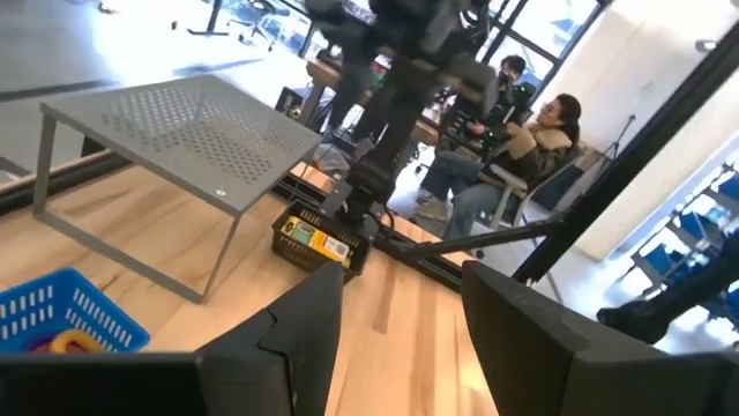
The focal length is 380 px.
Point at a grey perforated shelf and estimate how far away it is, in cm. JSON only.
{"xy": [185, 127], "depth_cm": 47.4}
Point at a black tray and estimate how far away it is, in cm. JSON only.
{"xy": [318, 240], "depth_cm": 63.7}
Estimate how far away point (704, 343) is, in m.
3.598
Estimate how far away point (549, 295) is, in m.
3.009
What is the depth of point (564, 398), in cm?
6.0
